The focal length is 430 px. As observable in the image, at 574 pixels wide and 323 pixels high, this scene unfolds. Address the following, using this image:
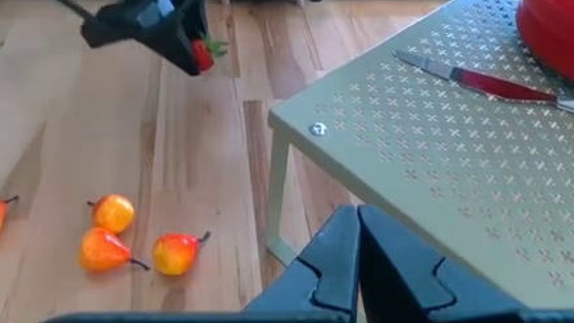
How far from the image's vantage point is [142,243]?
0.354 metres

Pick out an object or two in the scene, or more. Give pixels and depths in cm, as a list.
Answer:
- knife (511, 92): 26.4 cm
- strawberry (204, 52): 43.7 cm

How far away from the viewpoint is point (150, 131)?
17.06 inches

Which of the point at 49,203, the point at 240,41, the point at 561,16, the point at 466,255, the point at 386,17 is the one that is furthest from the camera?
the point at 386,17

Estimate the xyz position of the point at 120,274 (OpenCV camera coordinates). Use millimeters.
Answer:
(-125, 85, 336)

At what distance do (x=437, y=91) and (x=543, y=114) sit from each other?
0.068m

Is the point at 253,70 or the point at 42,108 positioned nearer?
the point at 42,108

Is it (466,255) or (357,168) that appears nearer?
(466,255)

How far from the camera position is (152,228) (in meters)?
0.363

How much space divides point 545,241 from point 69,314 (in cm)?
31.0

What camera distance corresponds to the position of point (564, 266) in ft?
0.614

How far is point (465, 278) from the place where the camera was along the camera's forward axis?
0.065m

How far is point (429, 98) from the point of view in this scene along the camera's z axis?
0.258m

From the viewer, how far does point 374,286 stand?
8.3 centimetres

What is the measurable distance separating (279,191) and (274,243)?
6.6cm

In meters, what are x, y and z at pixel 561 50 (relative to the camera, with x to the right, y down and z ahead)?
(0.178, -0.071, 0.258)

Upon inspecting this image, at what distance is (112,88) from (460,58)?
357 millimetres

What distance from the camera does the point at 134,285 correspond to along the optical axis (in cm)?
33.1
